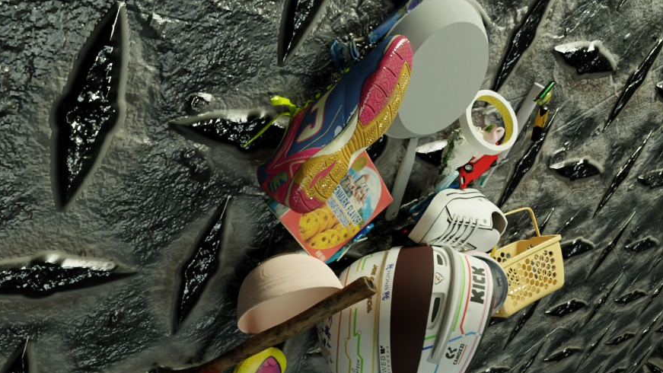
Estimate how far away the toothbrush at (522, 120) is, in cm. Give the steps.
Edges: (540, 84), (479, 186)
Physical size across the line of sight ≈ 19.3 cm
Size in pixels = sqrt((540 - 479)^2 + (186 - 84)^2) = 119 px
Focal length ≈ 700 px
Distance = focal length * physical size / size in pixels = 700 * 19.3 / 119 = 113.5 cm
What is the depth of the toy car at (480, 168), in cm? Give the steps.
Edges: (459, 186), (497, 154)
Physical size across the line of sight ≈ 7.9 cm
Size in pixels = sqrt((497 - 459)^2 + (186 - 154)^2) = 50 px
Distance = focal length * physical size / size in pixels = 700 * 7.9 / 50 = 110.6 cm
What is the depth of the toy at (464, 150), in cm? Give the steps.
Edges: (438, 167), (505, 129)
Physical size across the line of sight ≈ 11.6 cm
Size in pixels = sqrt((505 - 438)^2 + (167 - 129)^2) = 77 px
Distance = focal length * physical size / size in pixels = 700 * 11.6 / 77 = 105.5 cm
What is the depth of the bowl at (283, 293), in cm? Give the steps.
Edges: (237, 327), (335, 273)
Physical size across the line of sight ≈ 15.2 cm
Size in pixels = sqrt((335 - 237)^2 + (327 - 273)^2) = 112 px
Distance = focal length * physical size / size in pixels = 700 * 15.2 / 112 = 95.0 cm
